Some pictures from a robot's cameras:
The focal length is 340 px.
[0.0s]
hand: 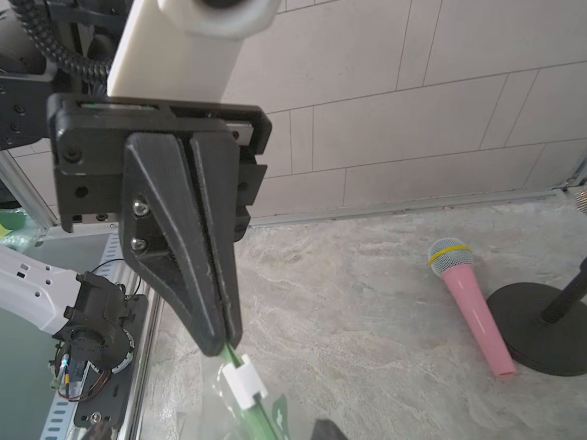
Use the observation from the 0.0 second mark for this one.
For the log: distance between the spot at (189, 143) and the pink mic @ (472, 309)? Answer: About 46.4 cm.
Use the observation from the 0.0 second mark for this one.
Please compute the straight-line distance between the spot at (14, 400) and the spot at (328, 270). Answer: About 53.5 cm.
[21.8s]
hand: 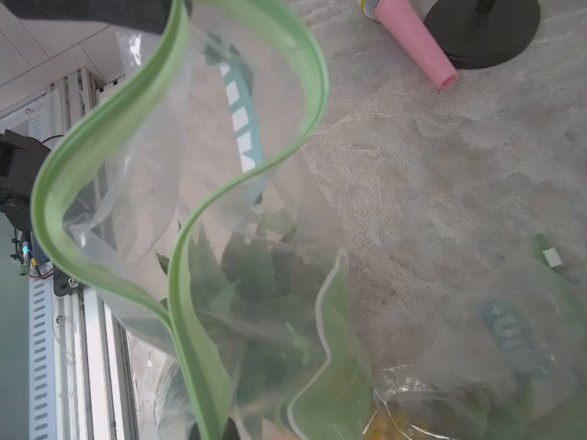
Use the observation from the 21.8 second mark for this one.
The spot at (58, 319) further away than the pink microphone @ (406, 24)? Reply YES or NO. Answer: NO.
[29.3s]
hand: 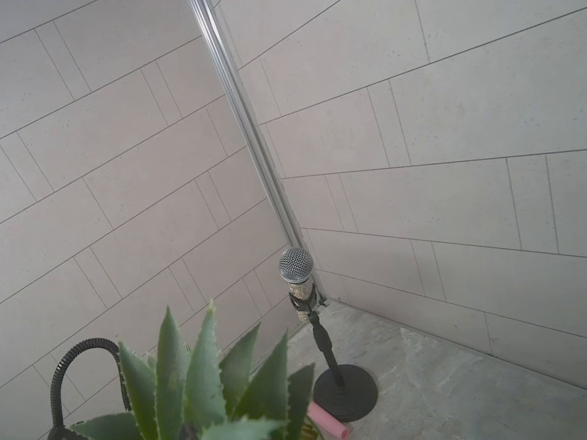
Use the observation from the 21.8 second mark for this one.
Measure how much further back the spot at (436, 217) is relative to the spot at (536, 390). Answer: About 7.1 cm.
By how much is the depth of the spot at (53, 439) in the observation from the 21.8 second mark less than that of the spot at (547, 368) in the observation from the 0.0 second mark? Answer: 13.1 cm.
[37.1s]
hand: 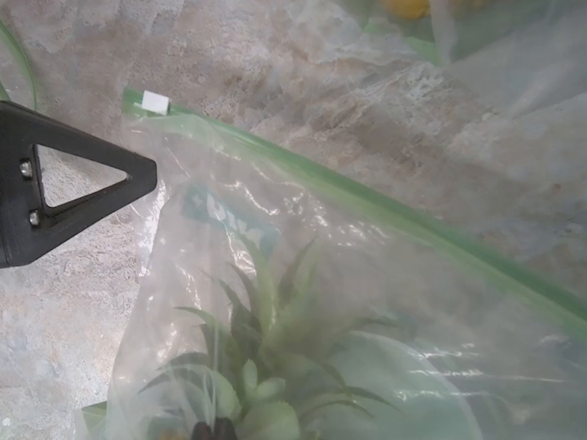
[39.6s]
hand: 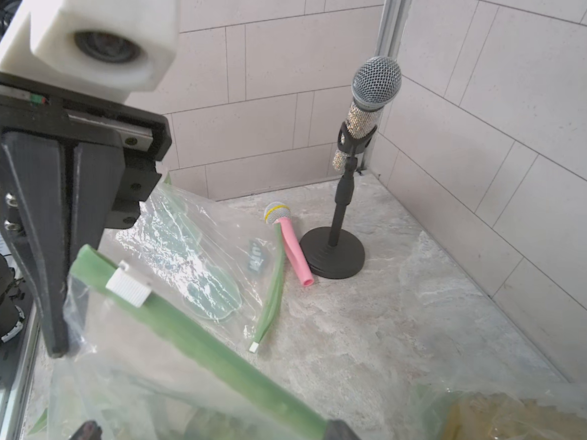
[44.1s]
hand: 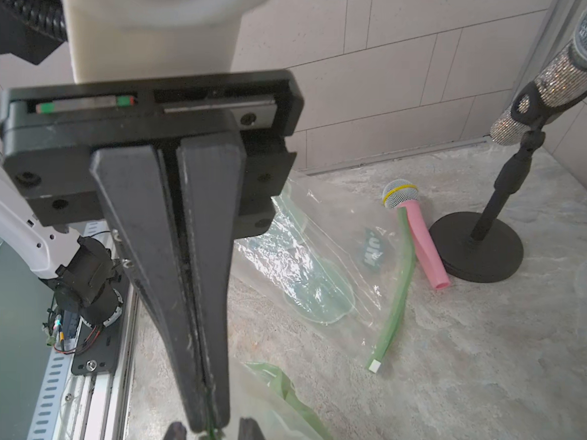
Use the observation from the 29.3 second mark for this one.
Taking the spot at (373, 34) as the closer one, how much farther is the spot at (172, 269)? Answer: About 21.4 cm.
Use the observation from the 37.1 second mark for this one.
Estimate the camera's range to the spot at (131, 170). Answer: About 15.6 cm.
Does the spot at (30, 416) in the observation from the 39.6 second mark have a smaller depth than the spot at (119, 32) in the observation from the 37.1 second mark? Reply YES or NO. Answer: NO.
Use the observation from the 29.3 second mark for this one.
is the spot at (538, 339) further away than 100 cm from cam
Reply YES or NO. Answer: NO.
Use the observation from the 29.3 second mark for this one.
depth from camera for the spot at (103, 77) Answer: About 61.6 cm.
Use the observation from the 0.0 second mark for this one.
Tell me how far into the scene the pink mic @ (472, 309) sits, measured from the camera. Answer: About 49.4 cm.
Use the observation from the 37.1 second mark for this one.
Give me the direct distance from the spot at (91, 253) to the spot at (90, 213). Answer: About 9.8 cm.
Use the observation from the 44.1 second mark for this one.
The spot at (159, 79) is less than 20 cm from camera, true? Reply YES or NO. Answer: YES.
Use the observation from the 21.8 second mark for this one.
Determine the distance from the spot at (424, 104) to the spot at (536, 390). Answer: About 29.7 cm.
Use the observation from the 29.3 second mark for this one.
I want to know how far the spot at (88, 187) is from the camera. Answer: About 60.9 cm.
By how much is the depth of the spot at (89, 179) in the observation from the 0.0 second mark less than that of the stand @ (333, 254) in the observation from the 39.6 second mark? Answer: 50.1 cm.
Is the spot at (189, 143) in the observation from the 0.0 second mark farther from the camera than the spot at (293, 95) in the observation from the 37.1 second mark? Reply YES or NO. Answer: NO.
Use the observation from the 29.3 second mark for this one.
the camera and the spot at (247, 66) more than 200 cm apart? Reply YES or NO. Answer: NO.
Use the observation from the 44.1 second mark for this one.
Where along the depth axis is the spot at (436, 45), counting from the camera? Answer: About 67.2 cm.
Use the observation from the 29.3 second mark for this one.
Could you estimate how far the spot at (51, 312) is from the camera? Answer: About 57.5 cm.
